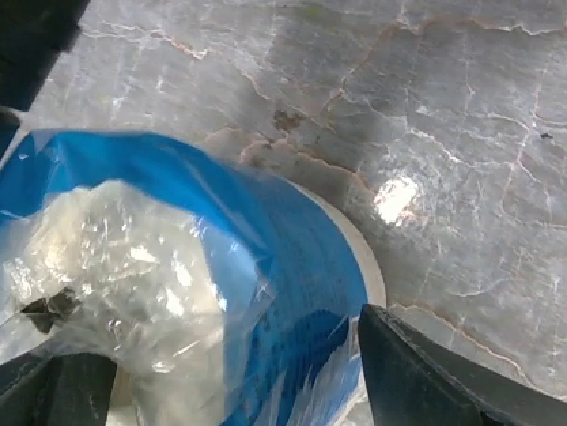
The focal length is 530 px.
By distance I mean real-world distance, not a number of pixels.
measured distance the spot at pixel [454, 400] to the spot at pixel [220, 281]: 4.6cm
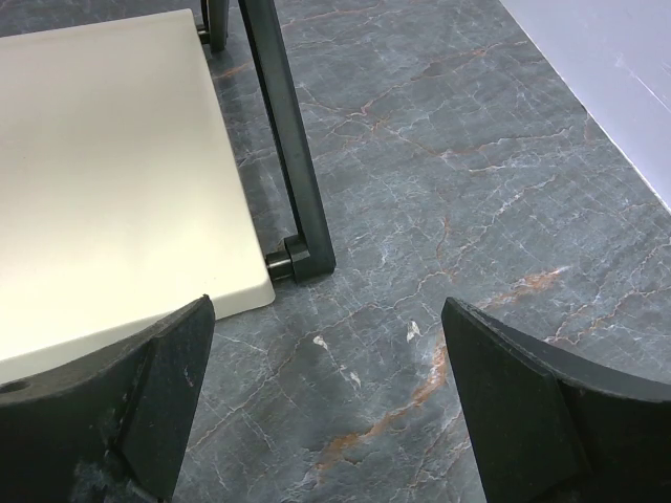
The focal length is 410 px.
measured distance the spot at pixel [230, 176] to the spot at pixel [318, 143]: 7.5cm
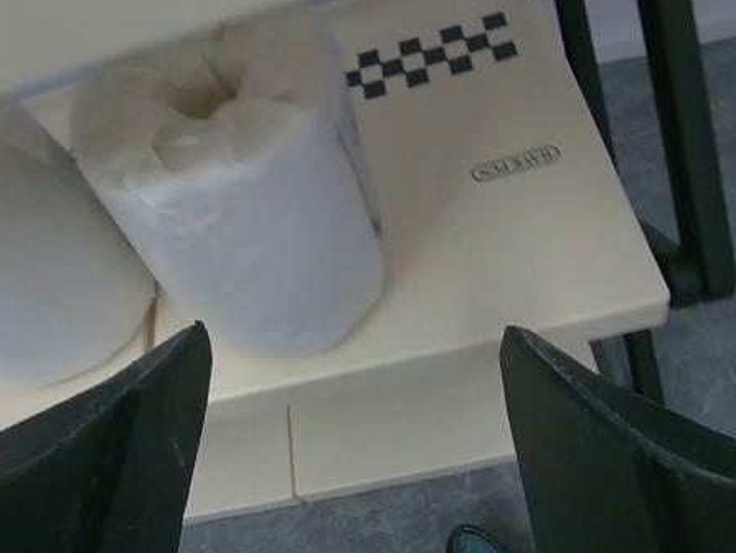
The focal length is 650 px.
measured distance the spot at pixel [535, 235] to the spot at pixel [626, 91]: 37.9cm
